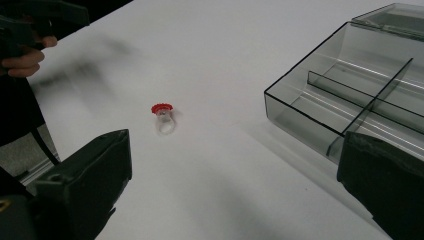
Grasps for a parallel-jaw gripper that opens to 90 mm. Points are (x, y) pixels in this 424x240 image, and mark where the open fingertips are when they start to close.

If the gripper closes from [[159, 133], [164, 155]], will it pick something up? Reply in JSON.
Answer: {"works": false, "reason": "misses"}

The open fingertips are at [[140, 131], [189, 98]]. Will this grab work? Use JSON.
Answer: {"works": true}

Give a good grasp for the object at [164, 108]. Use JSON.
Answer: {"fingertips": [[163, 100], [163, 130]]}

